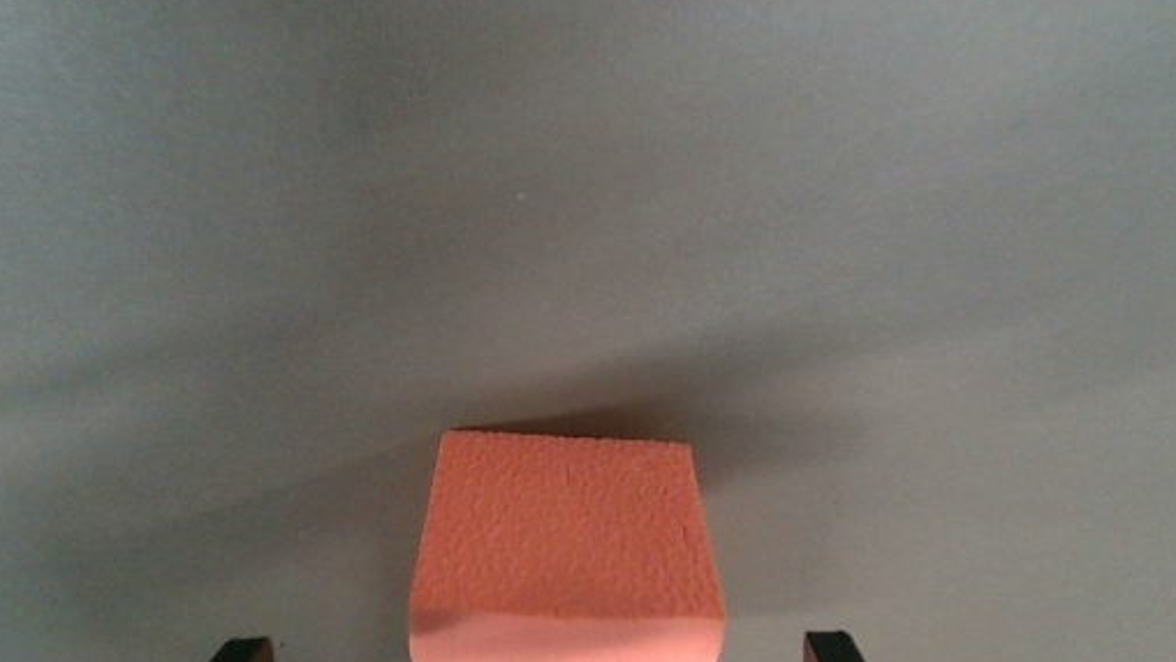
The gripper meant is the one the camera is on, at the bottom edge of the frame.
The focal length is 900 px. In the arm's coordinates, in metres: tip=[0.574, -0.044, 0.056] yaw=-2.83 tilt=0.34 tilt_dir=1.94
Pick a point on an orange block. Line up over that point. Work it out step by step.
Orange block: pixel (566, 602)
Spot straight below the gripper: (541, 649)
Error right in the picture ≈ 0.005 m
Error up in the picture ≈ 0.012 m
Picture right, in the arm's axes = (cos(yaw), sin(yaw)) = (cos(-2.83), sin(-2.83)) = (-0.952, -0.307)
Picture up, in the arm's axes = (-sin(yaw), cos(yaw)) = (0.307, -0.952)
Move = error right × picture right + error up × picture up = 0.005 × (-0.952, -0.307) + 0.012 × (0.307, -0.952) = (-0.001, -0.013) m
Goal = tip + move = (0.574, -0.044) + (-0.001, -0.013) = (0.573, -0.057) m
Distance to move = √((-0.001)² + (-0.013)²) = 0.013 m
Lined up before the move (within 0.02 m)? 0.013 < 0.02, so yes
